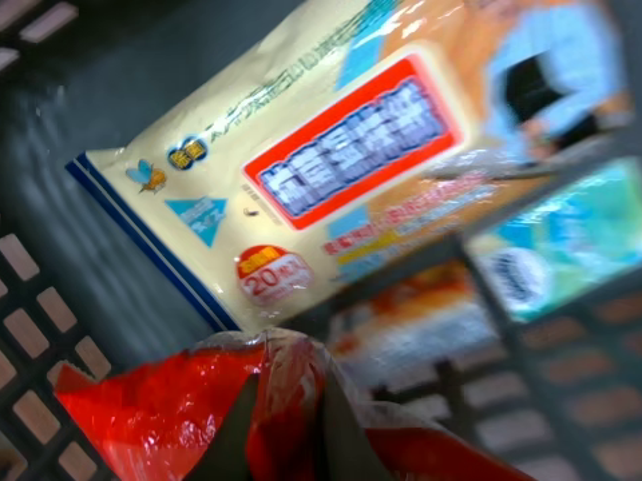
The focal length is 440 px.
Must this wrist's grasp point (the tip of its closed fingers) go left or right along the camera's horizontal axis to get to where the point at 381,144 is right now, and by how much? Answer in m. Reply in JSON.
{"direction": "right", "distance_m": 0.032}

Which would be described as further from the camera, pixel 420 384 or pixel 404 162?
pixel 420 384

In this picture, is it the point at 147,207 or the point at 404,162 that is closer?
the point at 404,162

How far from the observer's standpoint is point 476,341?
0.226 metres

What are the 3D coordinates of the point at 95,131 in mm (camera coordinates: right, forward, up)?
(-119, 221, 57)

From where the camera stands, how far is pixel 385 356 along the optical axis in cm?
23.0

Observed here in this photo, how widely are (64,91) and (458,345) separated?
0.240 m

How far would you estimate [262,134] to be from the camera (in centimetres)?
17.9

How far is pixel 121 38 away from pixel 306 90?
105 millimetres

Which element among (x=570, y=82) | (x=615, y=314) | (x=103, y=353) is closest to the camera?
(x=570, y=82)

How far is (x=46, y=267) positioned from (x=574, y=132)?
26.8 cm

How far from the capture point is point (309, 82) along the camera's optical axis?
0.545ft

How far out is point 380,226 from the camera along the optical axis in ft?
0.674

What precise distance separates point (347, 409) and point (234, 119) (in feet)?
0.443

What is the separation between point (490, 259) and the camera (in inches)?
8.10

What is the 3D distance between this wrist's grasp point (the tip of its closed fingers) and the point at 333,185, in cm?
11.5

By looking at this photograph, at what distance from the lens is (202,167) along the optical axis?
190mm

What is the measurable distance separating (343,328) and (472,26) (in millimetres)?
152

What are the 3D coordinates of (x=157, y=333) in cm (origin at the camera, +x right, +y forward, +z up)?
(-10.2, 26.3, -5.8)

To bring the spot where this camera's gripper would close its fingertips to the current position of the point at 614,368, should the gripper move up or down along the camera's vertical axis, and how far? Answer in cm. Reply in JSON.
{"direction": "down", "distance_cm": 2.0}

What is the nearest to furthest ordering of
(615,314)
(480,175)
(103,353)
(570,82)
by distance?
1. (570,82)
2. (480,175)
3. (615,314)
4. (103,353)

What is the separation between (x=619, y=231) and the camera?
0.196 m

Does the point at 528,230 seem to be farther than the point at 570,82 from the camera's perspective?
Yes

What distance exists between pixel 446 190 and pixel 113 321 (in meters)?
0.206

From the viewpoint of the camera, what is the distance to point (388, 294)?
0.227m

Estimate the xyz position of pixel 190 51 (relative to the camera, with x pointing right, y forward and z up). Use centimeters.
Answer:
(-6.3, 20.6, 9.2)

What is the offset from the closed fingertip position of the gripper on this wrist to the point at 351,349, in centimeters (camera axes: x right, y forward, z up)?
(2.3, 13.6, -2.4)
